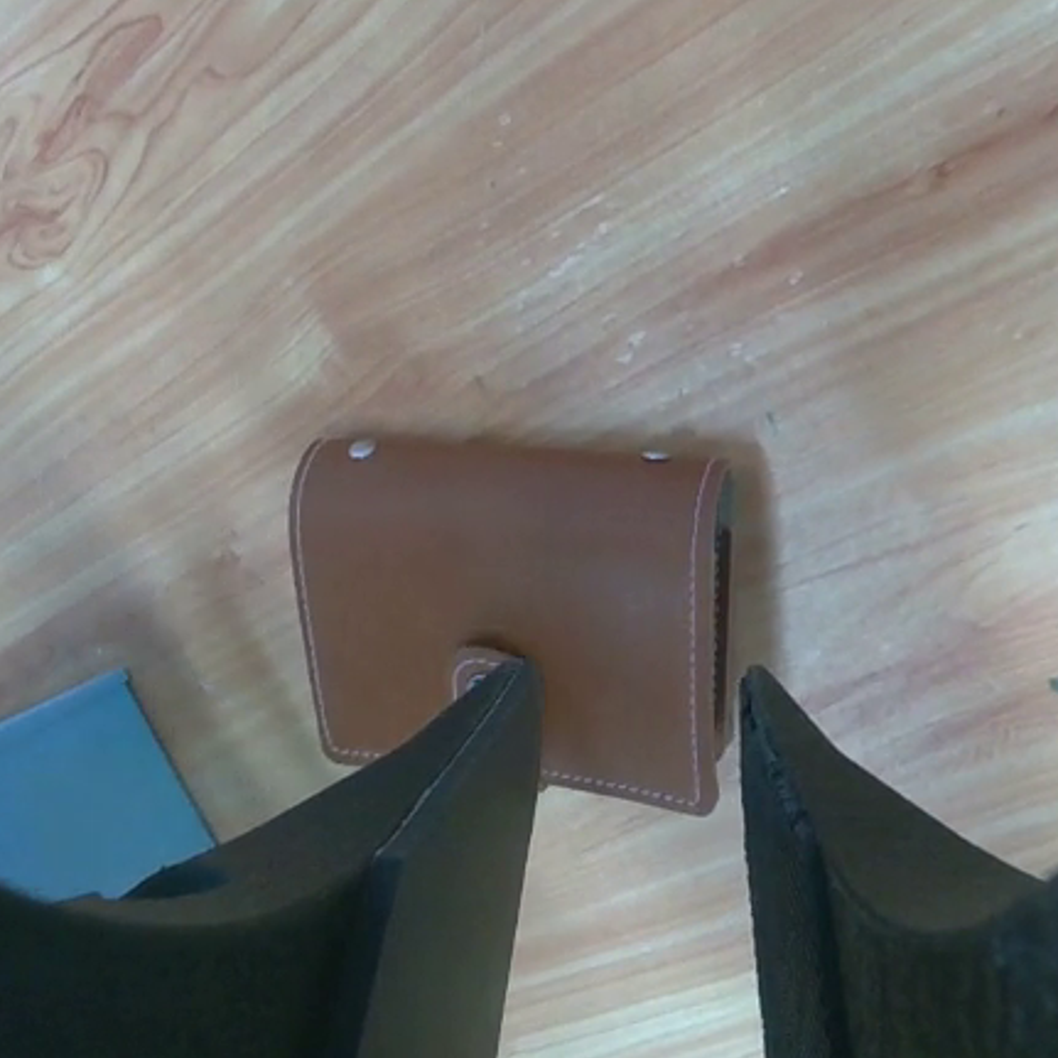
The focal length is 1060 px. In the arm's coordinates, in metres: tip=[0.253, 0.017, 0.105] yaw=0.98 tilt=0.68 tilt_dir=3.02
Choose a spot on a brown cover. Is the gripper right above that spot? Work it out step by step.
Brown cover: pixel (484, 551)
Going straight down, the gripper lands at: (789, 538)
Offset right in the image ≈ -0.062 m
Offset up in the image ≈ -0.003 m
Image right, in the arm's axes = (cos(yaw), sin(yaw)) = (cos(0.98), sin(0.98)) = (0.557, 0.830)
Image up, in the arm's axes = (-sin(yaw), cos(yaw)) = (-0.830, 0.557)
Move = offset right × image right + offset up × image up = -0.062 × (0.557, 0.830) + (-0.003) × (-0.830, 0.557) = (-0.032, -0.053) m
Target = tip + move = (0.253, 0.017) + (-0.032, -0.053) = (0.221, -0.036) m
Length of the move = √((-0.032)² + (-0.053)²) = 0.062 m
Lined up (within 0.02 m)? 0.062 ≥ 0.02, so no
